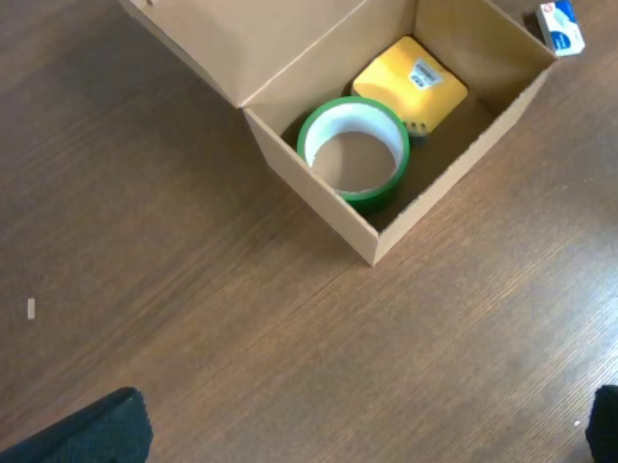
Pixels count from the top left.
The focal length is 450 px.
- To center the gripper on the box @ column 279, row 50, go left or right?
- left
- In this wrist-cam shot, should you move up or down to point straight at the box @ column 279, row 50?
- up
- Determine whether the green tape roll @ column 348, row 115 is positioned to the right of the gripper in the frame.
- no
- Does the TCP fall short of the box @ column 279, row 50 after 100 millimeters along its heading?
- yes
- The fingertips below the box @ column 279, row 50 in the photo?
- yes
